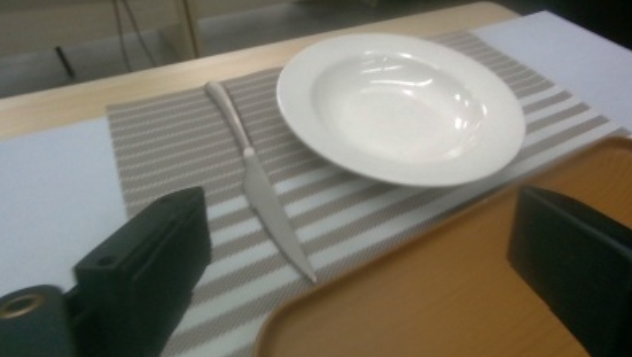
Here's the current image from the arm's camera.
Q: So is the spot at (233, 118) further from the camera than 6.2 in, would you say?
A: yep
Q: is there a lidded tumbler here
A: nope
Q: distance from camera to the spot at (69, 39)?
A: about 45.0 in
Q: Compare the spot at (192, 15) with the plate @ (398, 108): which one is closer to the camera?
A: the plate @ (398, 108)
